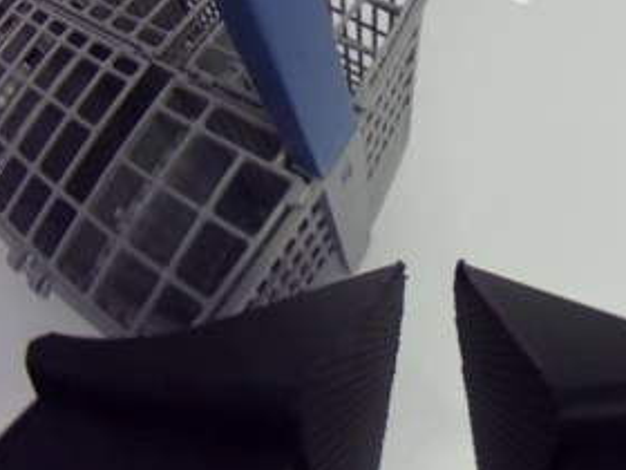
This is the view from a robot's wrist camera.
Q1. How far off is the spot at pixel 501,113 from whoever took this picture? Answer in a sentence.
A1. Relative to the camera, the spot at pixel 501,113 sits at a depth of 257 mm.

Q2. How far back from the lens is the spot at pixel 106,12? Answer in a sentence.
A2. The distance from the camera to the spot at pixel 106,12 is 165 mm.

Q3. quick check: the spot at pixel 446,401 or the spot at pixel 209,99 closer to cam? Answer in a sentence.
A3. Out of the spot at pixel 446,401 and the spot at pixel 209,99, closest to the camera is the spot at pixel 209,99.

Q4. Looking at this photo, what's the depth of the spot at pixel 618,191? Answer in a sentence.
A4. The spot at pixel 618,191 appears at a camera distance of 234 mm.

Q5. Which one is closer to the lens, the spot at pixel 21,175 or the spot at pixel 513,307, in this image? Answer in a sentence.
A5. Out of the spot at pixel 21,175 and the spot at pixel 513,307, closest to the camera is the spot at pixel 513,307.

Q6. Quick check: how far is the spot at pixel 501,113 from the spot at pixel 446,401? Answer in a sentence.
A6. The spot at pixel 501,113 and the spot at pixel 446,401 are 155 mm apart.

